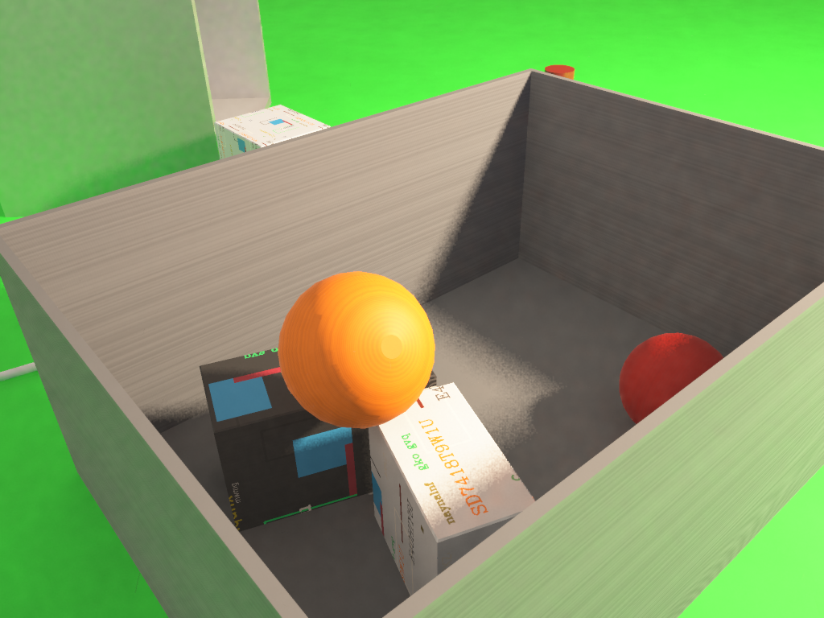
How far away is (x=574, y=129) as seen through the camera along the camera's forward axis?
1.814ft

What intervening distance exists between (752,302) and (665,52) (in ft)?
2.85

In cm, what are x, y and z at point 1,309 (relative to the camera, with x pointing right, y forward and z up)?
(-34.4, 61.0, 0.0)

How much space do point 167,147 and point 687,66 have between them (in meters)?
0.84

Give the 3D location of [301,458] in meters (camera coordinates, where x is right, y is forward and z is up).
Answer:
(-0.060, 0.396, -0.081)

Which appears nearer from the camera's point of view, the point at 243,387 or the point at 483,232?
the point at 243,387

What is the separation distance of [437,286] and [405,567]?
0.909 ft

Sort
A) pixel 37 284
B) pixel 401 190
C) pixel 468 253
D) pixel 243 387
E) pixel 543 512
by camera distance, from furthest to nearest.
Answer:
pixel 468 253
pixel 401 190
pixel 243 387
pixel 37 284
pixel 543 512

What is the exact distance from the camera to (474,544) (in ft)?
1.01

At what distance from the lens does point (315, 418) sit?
385 mm

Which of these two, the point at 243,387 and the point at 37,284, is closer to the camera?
the point at 37,284

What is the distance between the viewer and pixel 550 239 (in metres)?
0.62

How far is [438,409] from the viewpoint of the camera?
36.5 cm

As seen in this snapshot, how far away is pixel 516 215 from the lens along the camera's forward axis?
0.63 meters

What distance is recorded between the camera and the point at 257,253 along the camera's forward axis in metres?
0.47

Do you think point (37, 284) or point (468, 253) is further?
point (468, 253)

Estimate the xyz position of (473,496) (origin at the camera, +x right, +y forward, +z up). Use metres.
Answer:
(0.027, 0.317, -0.082)

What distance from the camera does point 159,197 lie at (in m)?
0.41

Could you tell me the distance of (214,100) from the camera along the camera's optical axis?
102.3 centimetres

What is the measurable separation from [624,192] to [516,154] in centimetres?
9.9

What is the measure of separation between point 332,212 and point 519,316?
17.9 cm

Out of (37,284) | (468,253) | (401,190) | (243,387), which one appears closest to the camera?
(37,284)

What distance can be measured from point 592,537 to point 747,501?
0.16 m
